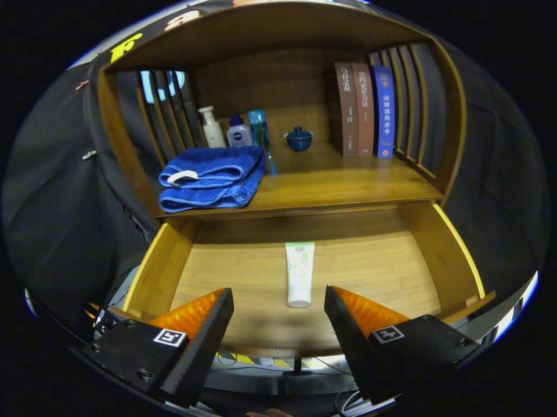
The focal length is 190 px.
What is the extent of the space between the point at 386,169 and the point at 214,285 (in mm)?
424

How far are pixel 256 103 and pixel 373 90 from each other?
0.320m

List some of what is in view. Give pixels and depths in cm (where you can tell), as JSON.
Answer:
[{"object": "tube", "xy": [300, 274], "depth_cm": 29.6}, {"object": "drawer", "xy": [451, 255]}]

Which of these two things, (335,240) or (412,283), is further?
(335,240)

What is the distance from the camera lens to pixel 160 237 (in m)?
0.287

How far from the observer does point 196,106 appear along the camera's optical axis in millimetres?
454

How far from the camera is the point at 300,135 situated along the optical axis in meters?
0.425

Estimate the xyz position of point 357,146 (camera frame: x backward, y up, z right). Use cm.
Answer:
(-38.0, 16.2, 17.7)

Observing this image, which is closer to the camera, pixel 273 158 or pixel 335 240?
pixel 335 240

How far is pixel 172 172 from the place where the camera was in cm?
29.6

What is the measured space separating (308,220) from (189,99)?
0.518 metres

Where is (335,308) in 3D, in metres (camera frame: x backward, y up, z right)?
(-0.111, -0.080, 0.040)

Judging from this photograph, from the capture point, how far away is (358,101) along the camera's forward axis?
0.991 ft

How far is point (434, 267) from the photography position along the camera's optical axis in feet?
0.784

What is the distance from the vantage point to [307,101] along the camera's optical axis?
0.450m

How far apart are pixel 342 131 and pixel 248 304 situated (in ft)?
1.417

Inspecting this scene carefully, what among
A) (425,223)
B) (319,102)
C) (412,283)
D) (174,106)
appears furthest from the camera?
(319,102)

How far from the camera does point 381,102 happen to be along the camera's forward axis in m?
0.289
